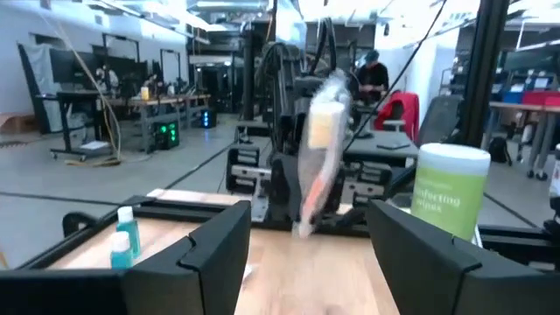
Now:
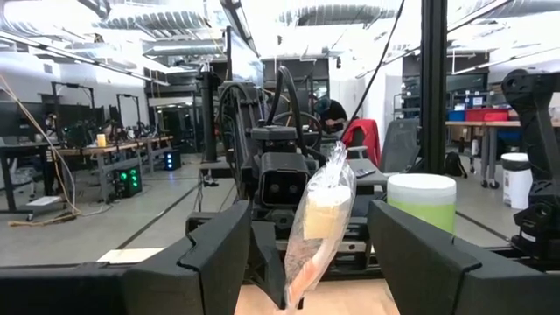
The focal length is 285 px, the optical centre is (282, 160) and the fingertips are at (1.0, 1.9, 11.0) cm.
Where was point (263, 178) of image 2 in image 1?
[298, 120]
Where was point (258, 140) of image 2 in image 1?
[299, 89]
